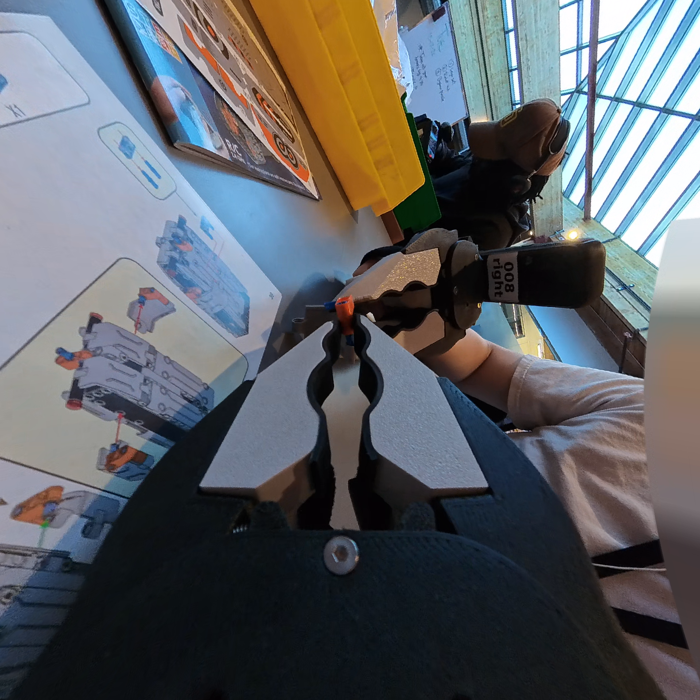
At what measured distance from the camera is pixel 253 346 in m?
0.140

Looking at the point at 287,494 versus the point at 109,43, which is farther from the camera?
the point at 109,43

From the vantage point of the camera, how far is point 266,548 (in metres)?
0.051

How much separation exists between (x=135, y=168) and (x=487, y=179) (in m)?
0.960

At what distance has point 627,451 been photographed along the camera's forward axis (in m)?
0.311

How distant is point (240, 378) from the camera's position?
0.413 feet

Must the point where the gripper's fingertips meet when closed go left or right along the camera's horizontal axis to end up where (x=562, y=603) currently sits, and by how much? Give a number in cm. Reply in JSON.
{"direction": "right", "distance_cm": 3.5}

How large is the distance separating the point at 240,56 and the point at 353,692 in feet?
1.085

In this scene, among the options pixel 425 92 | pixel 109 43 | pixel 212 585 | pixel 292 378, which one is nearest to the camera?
pixel 212 585

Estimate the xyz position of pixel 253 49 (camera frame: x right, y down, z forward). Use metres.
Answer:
(-0.081, -0.252, 0.246)

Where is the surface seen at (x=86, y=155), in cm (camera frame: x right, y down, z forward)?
(-8.4, -6.2, 9.4)

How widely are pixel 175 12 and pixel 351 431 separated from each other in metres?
0.262

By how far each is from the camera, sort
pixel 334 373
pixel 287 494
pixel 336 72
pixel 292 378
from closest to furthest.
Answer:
1. pixel 287 494
2. pixel 292 378
3. pixel 334 373
4. pixel 336 72

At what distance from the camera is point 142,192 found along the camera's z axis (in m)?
0.109

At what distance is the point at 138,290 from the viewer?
0.315 feet

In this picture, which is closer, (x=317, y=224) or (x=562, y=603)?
(x=562, y=603)

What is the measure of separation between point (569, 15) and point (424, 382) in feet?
26.709

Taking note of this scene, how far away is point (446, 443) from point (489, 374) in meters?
0.418

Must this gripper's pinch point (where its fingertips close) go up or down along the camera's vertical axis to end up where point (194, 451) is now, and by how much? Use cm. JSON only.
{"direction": "down", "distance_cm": 3.9}

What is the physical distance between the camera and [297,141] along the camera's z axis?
11.02 inches

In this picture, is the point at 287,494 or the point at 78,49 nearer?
the point at 287,494

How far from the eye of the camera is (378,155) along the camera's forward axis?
36.4 centimetres

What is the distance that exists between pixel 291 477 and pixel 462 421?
0.047m

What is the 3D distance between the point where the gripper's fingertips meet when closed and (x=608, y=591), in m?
0.341

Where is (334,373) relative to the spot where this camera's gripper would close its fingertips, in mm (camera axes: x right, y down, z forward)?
(-11, 31, 61)

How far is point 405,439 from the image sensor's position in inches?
2.96

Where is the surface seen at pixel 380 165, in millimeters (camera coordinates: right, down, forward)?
(38, -234, 372)
